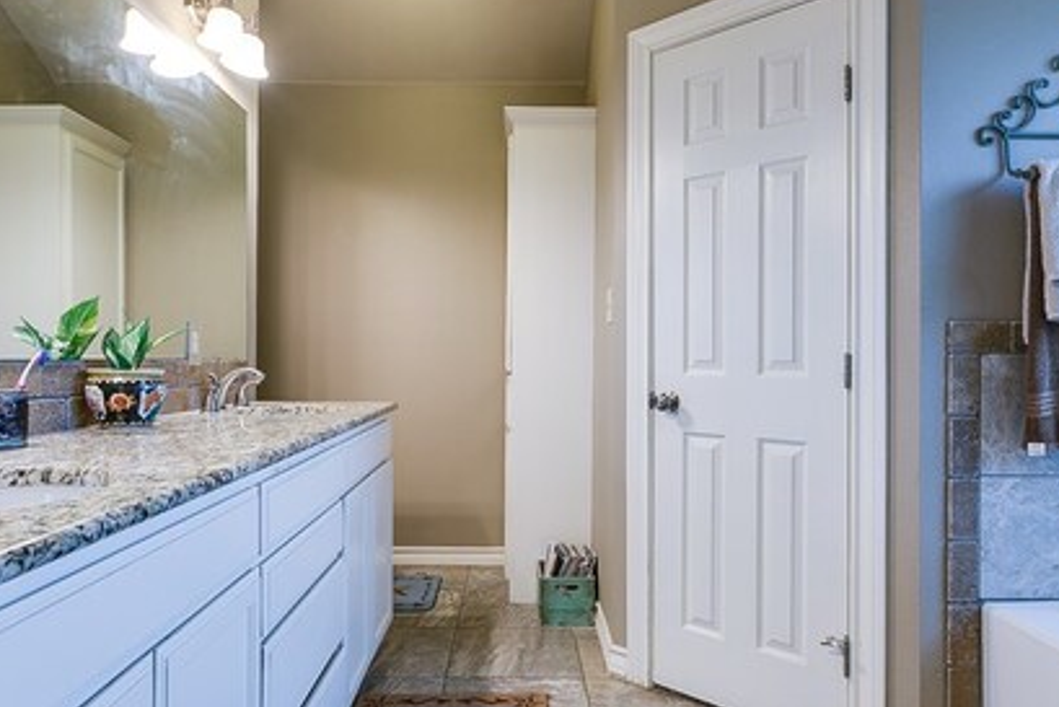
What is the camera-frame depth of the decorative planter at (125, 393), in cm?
165.5
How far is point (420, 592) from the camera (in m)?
2.967
